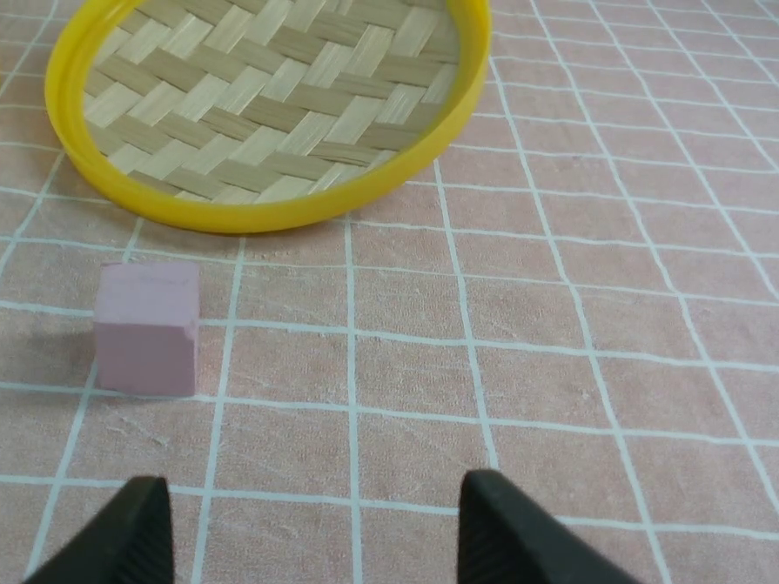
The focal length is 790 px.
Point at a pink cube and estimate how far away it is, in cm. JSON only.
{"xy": [147, 298], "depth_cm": 27.2}
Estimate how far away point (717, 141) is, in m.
0.45
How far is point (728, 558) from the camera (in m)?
0.25
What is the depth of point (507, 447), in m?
0.28
